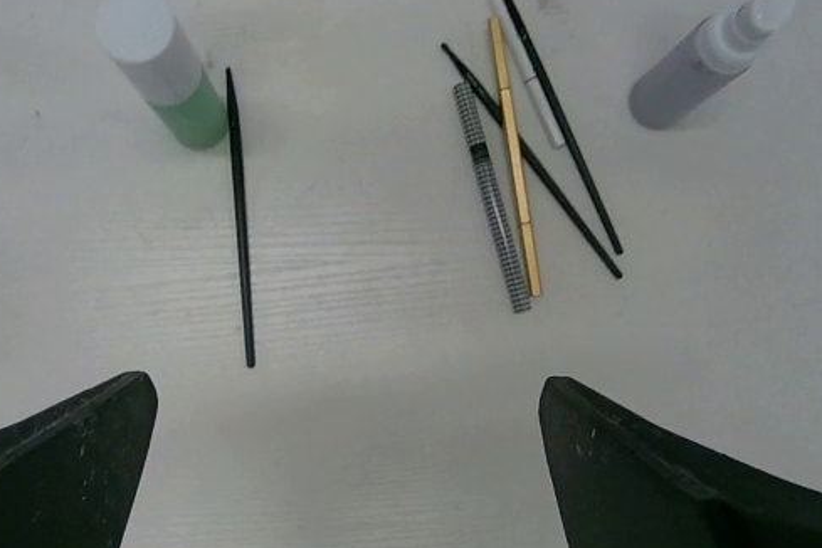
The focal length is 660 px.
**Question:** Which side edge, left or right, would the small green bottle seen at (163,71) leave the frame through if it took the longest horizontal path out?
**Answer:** right

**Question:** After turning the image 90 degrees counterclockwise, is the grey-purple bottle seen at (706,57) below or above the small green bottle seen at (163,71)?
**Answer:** above

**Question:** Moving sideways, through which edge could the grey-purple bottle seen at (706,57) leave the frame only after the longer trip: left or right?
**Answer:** left

